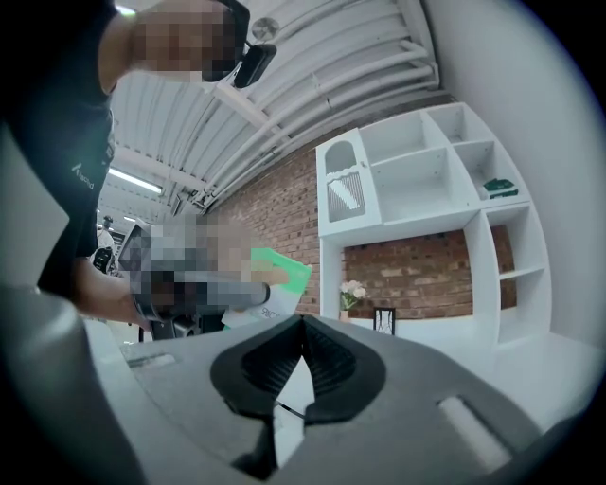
sensor-to-spot at pixel (316, 330) distance - 9 centimetres
the spot at pixel (306, 211) camera distance - 127 centimetres
front-most of the spot at pixel (237, 223), the spot at pixel (382, 296) - The spot at pixel (382, 296)
